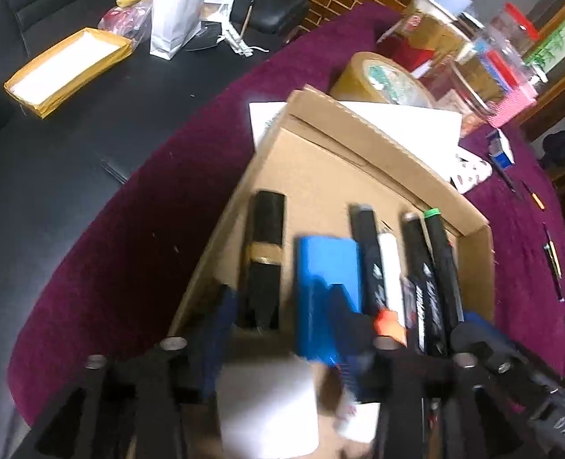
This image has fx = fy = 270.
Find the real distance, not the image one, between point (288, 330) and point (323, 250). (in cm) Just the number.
4.6
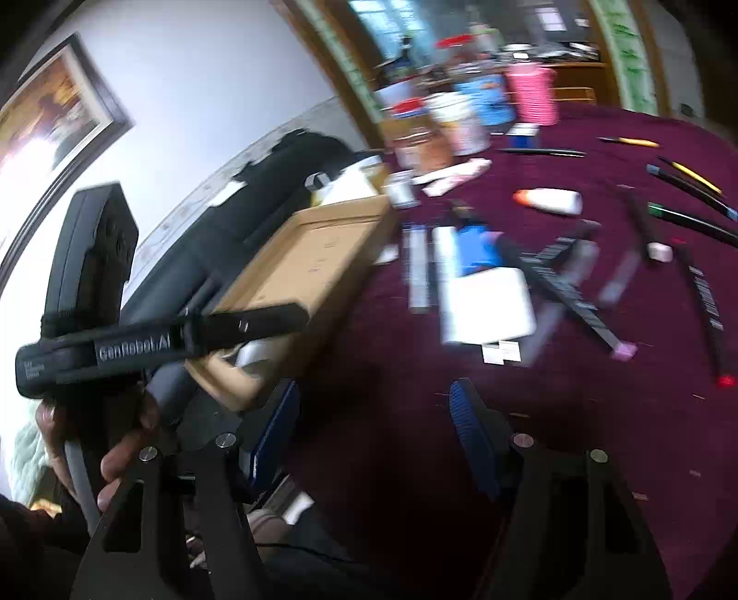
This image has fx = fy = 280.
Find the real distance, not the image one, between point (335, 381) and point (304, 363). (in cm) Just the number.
3.7
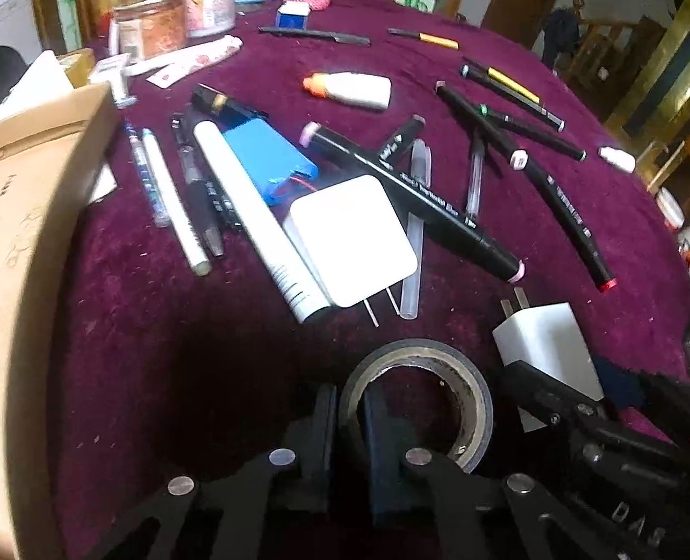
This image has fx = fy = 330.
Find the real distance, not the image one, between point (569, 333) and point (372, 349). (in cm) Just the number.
10.0
